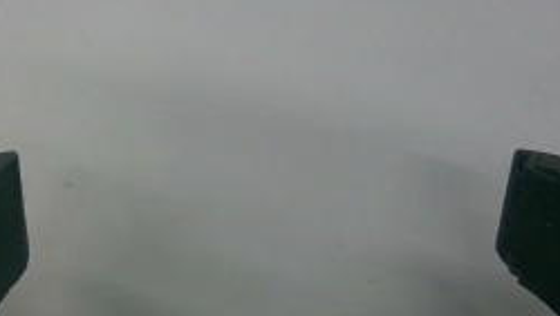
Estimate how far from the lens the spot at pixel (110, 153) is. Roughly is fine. About 0.12 m
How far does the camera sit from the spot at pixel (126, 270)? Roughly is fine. About 0.11 m
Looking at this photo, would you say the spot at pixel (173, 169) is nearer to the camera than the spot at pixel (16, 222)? No
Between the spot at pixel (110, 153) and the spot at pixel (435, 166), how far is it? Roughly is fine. About 0.08 m
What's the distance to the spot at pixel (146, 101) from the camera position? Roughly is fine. About 0.13 m
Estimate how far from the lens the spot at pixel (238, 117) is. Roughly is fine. About 0.13 m
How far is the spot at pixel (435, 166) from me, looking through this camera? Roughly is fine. About 0.13 m
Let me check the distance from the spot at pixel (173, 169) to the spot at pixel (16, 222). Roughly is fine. About 0.05 m
